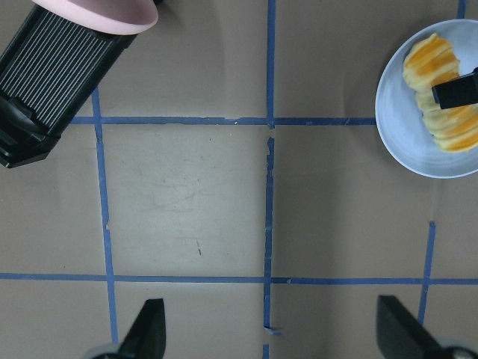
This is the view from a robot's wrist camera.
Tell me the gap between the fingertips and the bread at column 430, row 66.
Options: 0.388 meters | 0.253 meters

0.388 meters

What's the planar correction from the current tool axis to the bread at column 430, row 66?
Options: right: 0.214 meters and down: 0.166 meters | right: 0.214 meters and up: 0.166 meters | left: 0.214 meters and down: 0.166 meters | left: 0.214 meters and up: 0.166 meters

right: 0.214 meters and up: 0.166 meters

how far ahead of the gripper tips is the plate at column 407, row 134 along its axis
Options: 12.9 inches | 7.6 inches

12.9 inches

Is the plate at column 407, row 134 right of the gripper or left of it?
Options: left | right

right

